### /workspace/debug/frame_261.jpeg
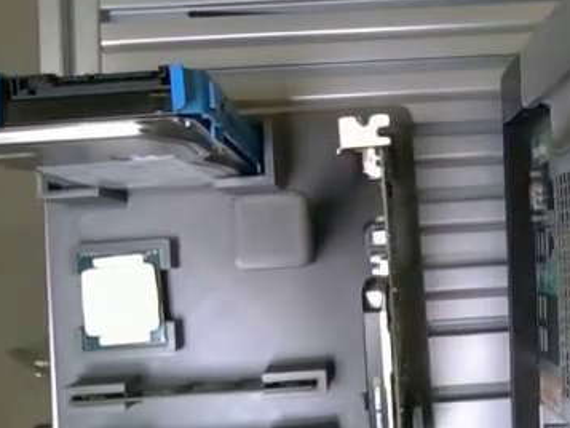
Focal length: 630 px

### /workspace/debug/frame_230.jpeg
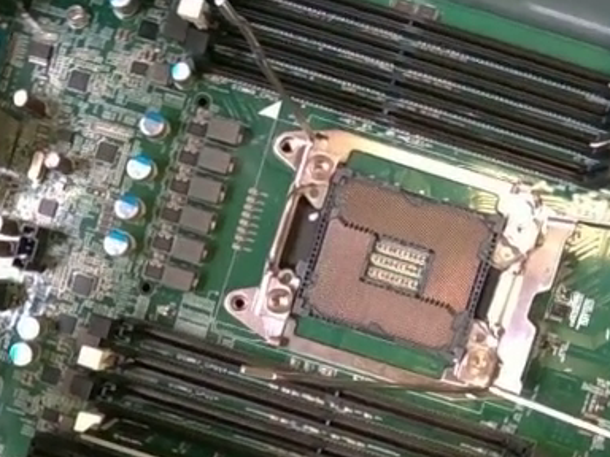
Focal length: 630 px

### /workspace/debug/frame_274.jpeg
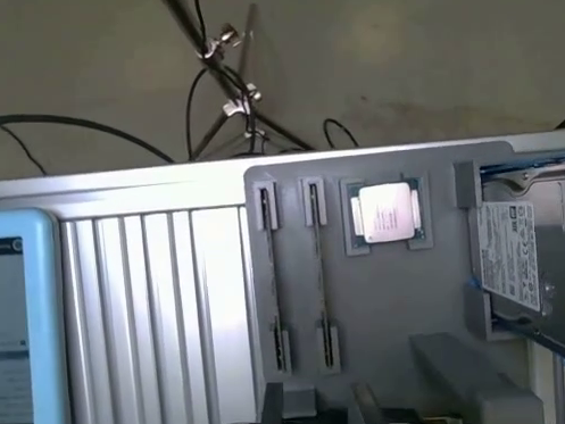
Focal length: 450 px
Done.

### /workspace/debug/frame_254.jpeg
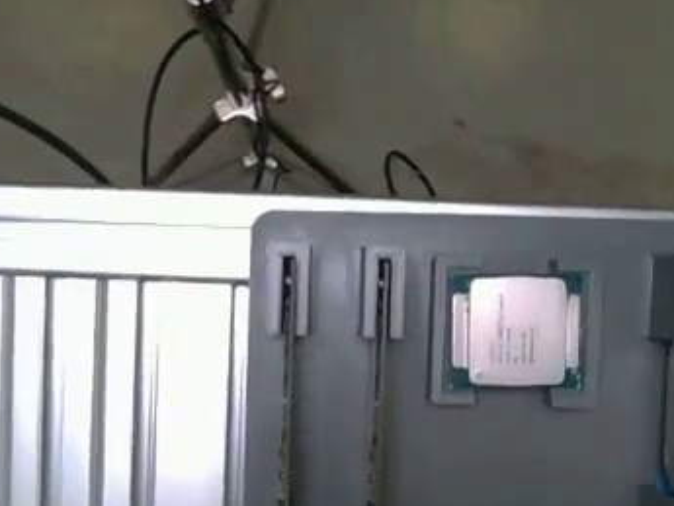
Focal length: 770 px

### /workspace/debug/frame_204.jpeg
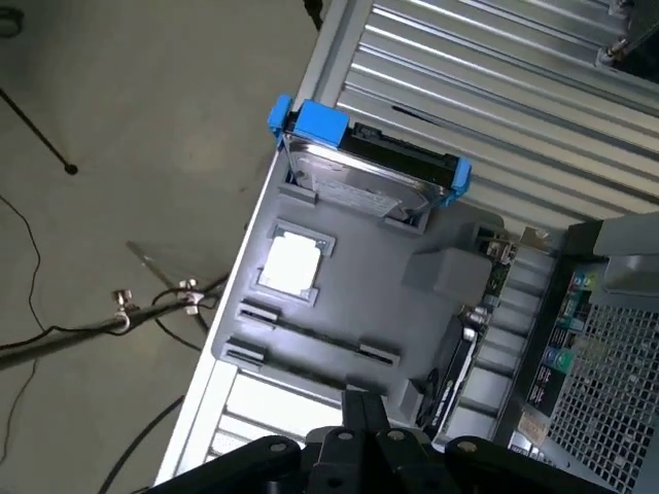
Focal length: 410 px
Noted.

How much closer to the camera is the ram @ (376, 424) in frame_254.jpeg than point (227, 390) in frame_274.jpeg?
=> 51 mm.
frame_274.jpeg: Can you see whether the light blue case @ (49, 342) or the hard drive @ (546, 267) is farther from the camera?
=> The light blue case.
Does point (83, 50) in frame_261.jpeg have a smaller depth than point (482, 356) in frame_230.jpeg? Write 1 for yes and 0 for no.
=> 0
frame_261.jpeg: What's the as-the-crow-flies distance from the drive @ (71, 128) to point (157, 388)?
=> 190 mm.
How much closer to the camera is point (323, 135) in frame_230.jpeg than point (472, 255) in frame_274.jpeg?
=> 122 mm.
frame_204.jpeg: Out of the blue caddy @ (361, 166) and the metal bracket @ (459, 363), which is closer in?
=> The blue caddy.
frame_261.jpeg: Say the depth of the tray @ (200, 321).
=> 376 mm.
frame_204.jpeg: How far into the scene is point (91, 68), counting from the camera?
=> 1258 mm.
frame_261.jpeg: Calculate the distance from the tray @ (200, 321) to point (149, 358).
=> 36 mm.
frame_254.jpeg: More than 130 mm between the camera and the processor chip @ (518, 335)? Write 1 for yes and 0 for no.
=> 1
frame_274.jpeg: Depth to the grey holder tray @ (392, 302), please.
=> 346 mm.
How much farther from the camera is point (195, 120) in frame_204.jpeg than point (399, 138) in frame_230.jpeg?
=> 1035 mm.
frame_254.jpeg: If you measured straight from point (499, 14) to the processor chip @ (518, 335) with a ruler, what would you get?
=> 1020 mm.
